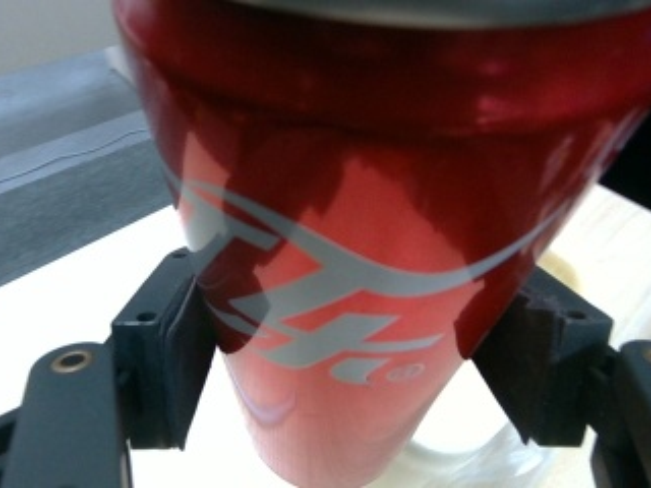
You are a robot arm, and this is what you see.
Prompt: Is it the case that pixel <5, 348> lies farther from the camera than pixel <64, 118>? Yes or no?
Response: No

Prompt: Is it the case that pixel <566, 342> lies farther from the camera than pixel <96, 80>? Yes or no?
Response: No

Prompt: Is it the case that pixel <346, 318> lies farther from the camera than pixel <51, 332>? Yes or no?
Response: No

